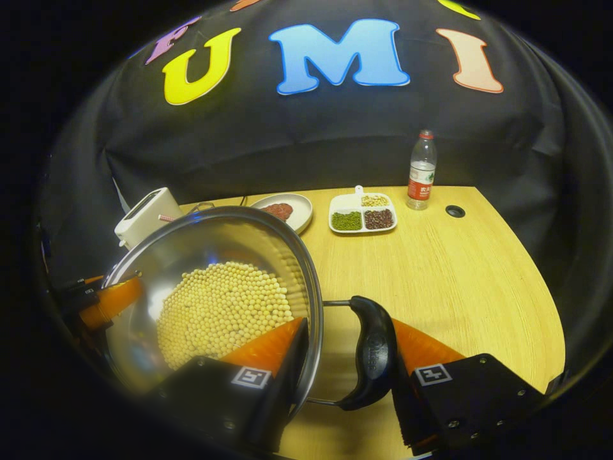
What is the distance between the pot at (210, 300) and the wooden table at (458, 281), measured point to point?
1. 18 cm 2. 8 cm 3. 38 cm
3. 38 cm
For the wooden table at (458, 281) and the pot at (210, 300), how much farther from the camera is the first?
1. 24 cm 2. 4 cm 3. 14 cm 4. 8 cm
4. 8 cm
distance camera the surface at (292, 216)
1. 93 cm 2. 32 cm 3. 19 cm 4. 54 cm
4. 54 cm
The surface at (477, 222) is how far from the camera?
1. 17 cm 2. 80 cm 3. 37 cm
3. 37 cm
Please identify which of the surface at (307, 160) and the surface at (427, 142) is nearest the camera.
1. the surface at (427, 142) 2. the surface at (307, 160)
1. the surface at (427, 142)
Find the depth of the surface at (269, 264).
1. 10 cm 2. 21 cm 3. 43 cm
2. 21 cm
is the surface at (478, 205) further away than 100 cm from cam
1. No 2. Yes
1. No
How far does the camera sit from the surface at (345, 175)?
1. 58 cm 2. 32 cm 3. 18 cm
1. 58 cm
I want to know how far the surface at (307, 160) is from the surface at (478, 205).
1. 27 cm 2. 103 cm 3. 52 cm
3. 52 cm
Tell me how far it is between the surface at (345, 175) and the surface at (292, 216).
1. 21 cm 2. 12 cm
1. 21 cm
